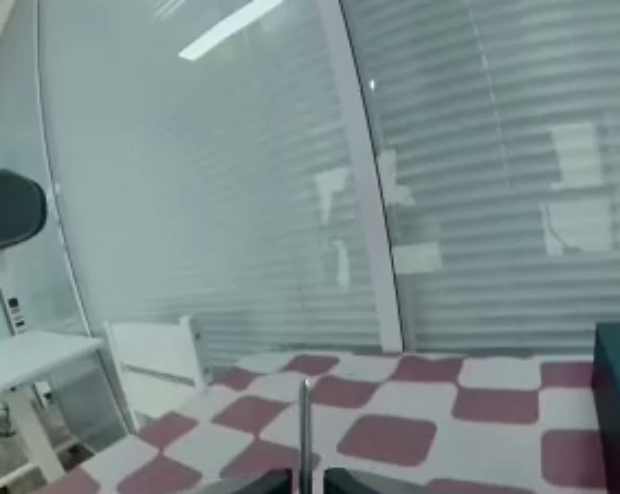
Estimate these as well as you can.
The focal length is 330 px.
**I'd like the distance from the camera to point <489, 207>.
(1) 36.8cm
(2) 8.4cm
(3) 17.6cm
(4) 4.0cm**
1

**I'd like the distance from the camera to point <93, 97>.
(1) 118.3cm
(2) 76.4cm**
2

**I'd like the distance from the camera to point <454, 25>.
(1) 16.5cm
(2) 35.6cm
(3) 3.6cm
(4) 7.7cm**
2

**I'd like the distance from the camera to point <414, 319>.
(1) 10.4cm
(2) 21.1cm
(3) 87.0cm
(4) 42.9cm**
4

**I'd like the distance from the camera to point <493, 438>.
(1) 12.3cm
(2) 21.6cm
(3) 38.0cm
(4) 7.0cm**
2

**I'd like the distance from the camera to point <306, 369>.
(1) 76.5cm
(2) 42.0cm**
2

